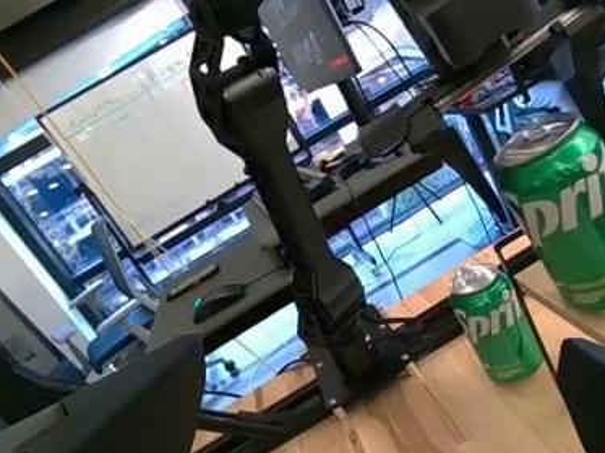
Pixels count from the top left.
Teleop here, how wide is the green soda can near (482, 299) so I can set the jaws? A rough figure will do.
6 cm.
